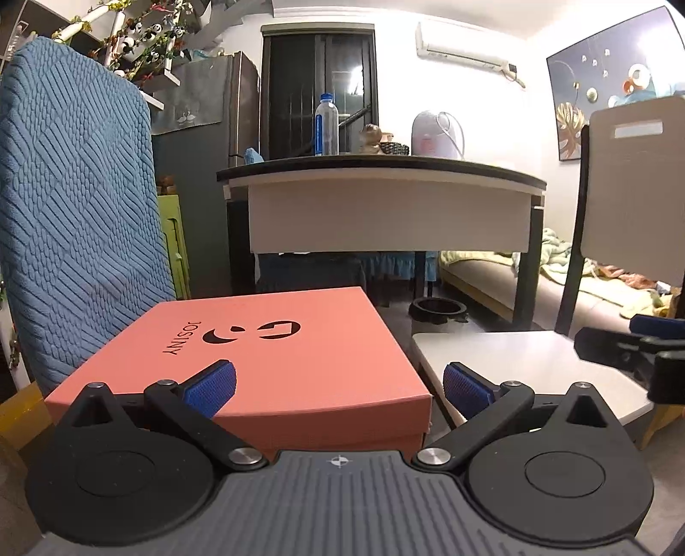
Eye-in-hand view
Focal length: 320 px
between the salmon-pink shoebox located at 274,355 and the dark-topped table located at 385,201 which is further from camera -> The dark-topped table, by depth.
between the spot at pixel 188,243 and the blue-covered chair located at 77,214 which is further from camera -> The spot at pixel 188,243, by depth.
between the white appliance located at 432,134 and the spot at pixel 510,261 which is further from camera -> The spot at pixel 510,261, by depth.
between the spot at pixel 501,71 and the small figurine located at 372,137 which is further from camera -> The spot at pixel 501,71, by depth.
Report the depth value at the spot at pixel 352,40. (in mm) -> Depth: 2103 millimeters.
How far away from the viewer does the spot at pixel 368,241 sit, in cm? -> Somewhere near 67.3 centimeters.
